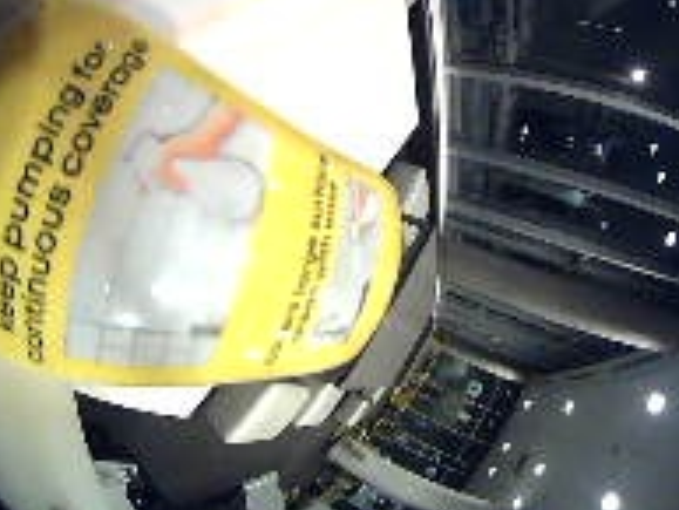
(1) Where along the depth axis is the spot at (501, 121), counting from the camera?
Solution: It's roughly 2.81 m from the lens.
(2) Depth estimate for the spot at (321, 79), please.
Solution: 0.36 m or so.
(3) The spot at (423, 138) or the spot at (557, 230), which one's closer?
Solution: The spot at (423, 138) sits closer.
(4) Compute the depth of the spot at (420, 145) in camera coordinates.
Solution: Approximately 2.32 m.
